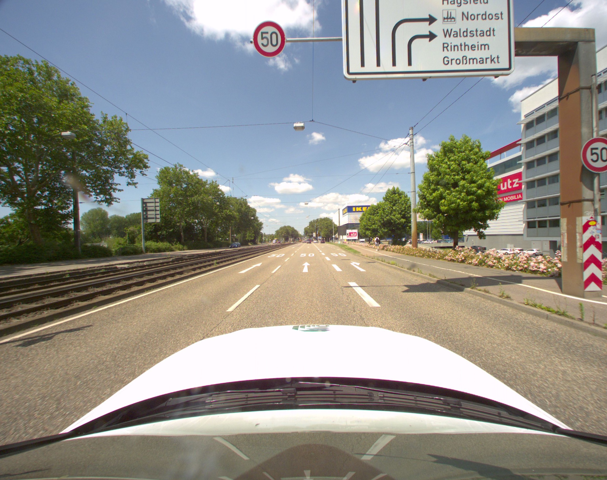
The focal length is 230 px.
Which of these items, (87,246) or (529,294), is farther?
(87,246)

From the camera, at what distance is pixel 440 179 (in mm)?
13628

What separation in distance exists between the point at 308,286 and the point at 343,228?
191 feet

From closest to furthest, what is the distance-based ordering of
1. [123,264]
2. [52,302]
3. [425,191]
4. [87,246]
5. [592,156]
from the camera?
[592,156] → [52,302] → [425,191] → [123,264] → [87,246]

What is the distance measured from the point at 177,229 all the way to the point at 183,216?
4864 mm

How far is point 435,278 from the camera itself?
8.32 metres

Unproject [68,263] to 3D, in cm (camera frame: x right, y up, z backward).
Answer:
(-2099, -217, -1993)

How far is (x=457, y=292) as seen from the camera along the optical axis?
6.61 meters

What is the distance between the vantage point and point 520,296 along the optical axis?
541 cm

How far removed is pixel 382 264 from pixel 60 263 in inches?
1090

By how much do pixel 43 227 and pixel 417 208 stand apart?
30706mm

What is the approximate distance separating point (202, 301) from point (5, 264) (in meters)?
22.8

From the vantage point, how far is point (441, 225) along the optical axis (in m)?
14.0

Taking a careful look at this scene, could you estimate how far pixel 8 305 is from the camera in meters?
6.31

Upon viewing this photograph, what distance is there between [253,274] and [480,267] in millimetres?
10654

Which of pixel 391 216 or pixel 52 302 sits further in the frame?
pixel 391 216

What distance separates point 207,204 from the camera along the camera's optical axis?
4419 cm

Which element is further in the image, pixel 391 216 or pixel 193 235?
pixel 193 235

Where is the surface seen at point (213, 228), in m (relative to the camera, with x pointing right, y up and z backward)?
(-27.47, 2.99, -65.92)

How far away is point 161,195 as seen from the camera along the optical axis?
39.9 m

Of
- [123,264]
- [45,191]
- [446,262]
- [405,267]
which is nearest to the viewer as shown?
[405,267]

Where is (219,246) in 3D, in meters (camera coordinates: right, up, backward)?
(-23.56, -2.12, -60.41)

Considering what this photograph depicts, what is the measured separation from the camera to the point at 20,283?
908 centimetres
